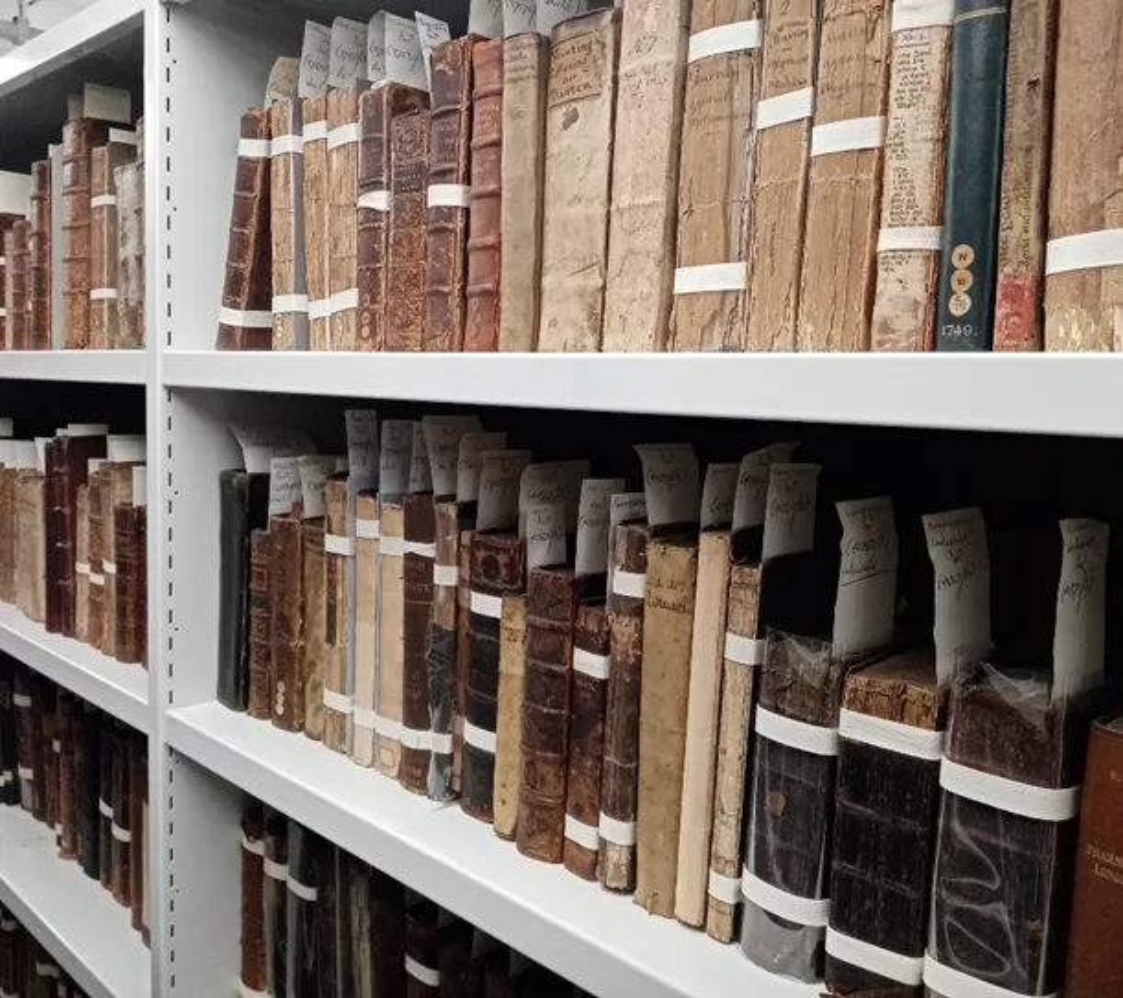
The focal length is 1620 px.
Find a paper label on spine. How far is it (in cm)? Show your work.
Pixel: (1079, 609)
Edges: (1074, 695), (1087, 521)
Apparent size = sqrt((1087 - 1074)^2 + (695 - 521)^2) = 174 px
Actual size ≈ 8.2 cm
Depth = focal length * actual size / apparent size = 1620 * 8.2 / 174 = 76.3 cm
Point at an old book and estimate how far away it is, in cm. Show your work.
Pixel: (576, 182)
Edges: (568, 348), (590, 13)
Apparent size = sqrt((590 - 568)^2 + (348 - 13)^2) = 336 px
Actual size ≈ 18.8 cm
Depth = focal length * actual size / apparent size = 1620 * 18.8 / 336 = 90.6 cm
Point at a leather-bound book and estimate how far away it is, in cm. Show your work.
Pixel: (623, 708)
Edges: (616, 888), (631, 524)
Apparent size = sqrt((631 - 616)^2 + (888 - 524)^2) = 364 px
Actual size ≈ 20.8 cm
Depth = focal length * actual size / apparent size = 1620 * 20.8 / 364 = 92.6 cm
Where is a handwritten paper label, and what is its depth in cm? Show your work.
Pixel: (960, 587)
Edges: (952, 677), (958, 510)
Apparent size = sqrt((958 - 952)^2 + (677 - 510)^2) = 167 px
Actual size ≈ 8.3 cm
Depth = focal length * actual size / apparent size = 1620 * 8.3 / 167 = 80.5 cm
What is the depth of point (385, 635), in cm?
109.8
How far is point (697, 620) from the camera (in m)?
0.883
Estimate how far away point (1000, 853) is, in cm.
75.4
